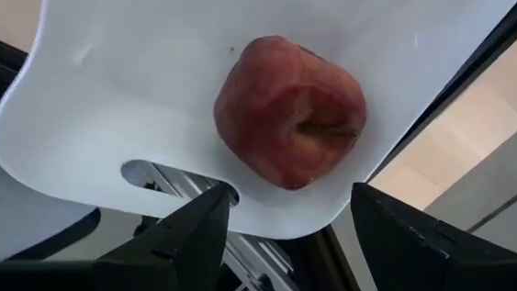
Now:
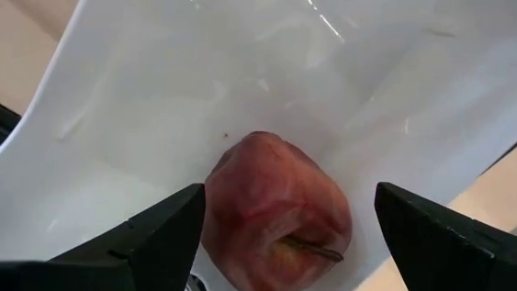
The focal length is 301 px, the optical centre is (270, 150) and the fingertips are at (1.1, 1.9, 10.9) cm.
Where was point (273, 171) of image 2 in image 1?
[278, 61]
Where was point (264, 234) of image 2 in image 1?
[279, 123]
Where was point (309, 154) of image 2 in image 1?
[317, 53]
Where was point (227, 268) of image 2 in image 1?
[252, 161]
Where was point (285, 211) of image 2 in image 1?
[295, 96]
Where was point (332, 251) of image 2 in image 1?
[350, 128]
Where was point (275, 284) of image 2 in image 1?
[299, 170]
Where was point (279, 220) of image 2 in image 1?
[291, 107]
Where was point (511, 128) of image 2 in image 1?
out of view
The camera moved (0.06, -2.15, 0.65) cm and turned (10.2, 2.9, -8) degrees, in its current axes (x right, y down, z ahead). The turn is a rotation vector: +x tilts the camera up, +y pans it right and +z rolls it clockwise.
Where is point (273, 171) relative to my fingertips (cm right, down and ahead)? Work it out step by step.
In image 1: (278, 61)
Lens distortion: small
Without the rotation = (278, 61) rotated by (-10.2, -2.9, 8) degrees = (271, 118)
Parallax in y = 118 − 171 = -53 px
Pixels from centre = 118 − 150 = -32 px
Depth = (focal length × move down − pixels from centre × move ahead) ÷ parallax = (301 × (-2.15) − (-32) × 0.65) ÷ (-53) = (-647.15 − (-20.8)) ÷ (-53) = -626.35 ÷ (-53) = 11.8 cm
Right of the camera = (x − centre x) × depth ÷ focal length = (273 − 270) × 11.8 ÷ 301 = 0.1 cm
Down from the camera = (y − centre y) × depth ÷ focal length = (171 − 150) × 11.8 ÷ 301 = 0.8 cm
From the fingertips = (right, down, depth) − fingertips = (0.1, 0.8, 11.8) − (1.1, 1.9, 10.9) = (-1.0, -1.1, 0.9) cm
If I closed now, would that point be between the fingertips? maybe
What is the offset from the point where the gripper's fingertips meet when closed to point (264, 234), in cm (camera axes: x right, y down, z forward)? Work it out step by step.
In image 1: (279, 123)
Lens distortion: small
Without the rotation = (279, 123) rotated by (-10.2, -2.9, 8) degrees = (264, 177)
Parallax in y = 177 − 234 = -57 px
Pixels from centre = 177 − 150 = 27 px
Depth = (focal length × move down − pixels from centre × move ahead) ÷ parallax = (301 × (-2.15) − 27 × 0.65) ÷ (-57) = (-647.15 − 17.55) ÷ (-57) = -664.7 ÷ (-57) = 11.7 cm
Right of the camera = (x − centre x) × depth ÷ focal length = (264 − 270) × 11.7 ÷ 301 = -0.2 cm
Down from the camera = (y − centre y) × depth ÷ focal length = (234 − 150) × 11.7 ÷ 301 = 3.3 cm
From the fingertips = (right, down, depth) − fingertips = (-0.2, 3.3, 11.7) − (1.1, 1.9, 10.9) = (-1.3, 1.4, 0.8) cm
If I closed now, would that point be between the fingertips? maybe
